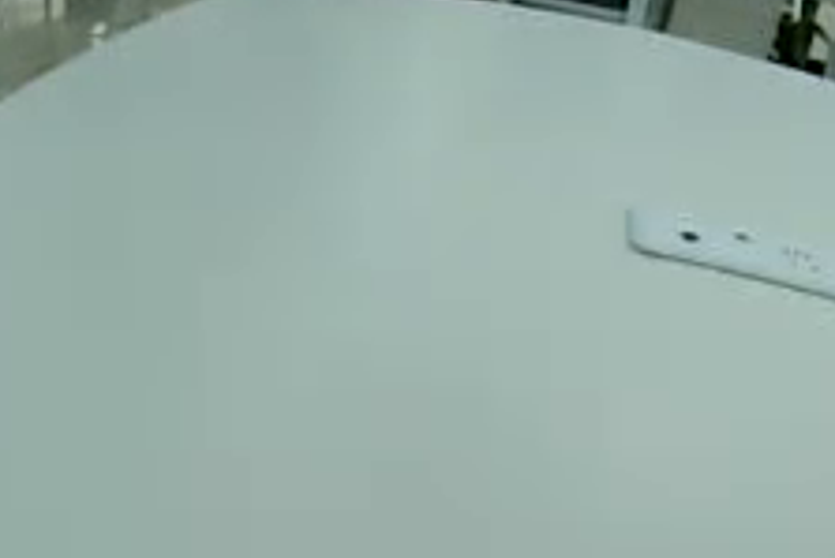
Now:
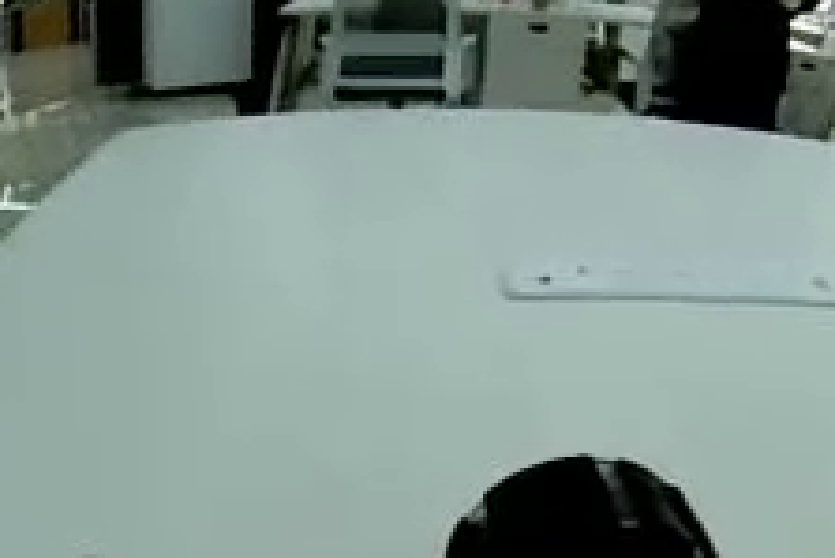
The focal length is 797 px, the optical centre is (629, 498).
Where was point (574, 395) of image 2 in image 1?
[674, 430]
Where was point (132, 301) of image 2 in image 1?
[127, 169]
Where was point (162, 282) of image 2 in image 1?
[174, 151]
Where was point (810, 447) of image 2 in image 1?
out of view
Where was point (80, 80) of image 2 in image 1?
out of view
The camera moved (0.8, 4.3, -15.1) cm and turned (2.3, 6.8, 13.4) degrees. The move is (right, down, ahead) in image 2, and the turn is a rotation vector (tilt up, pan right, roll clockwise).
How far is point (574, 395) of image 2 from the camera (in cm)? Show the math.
In image 1: (674, 430)
Lens distortion: small
Corrected for the turn = (674, 430) rotated by (-2.3, -6.8, -13.4) degrees = (567, 464)
Disparity in y = 464 − 395 = 69 px
Pixels from centre = 464 − 498 = -34 px
Depth = (focal length × move down − pixels from centre × move ahead) ÷ disparity = (797 × 4.3 − (-34) × (-15.1)) ÷ 69 = (3427.1 − 513.4) ÷ 69 = 2913.7 ÷ 69 = 42.2 cm
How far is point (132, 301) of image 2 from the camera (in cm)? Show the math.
In image 1: (127, 169)
Lens distortion: too large to triangulate
Depth by eye ≈ 44.2 cm
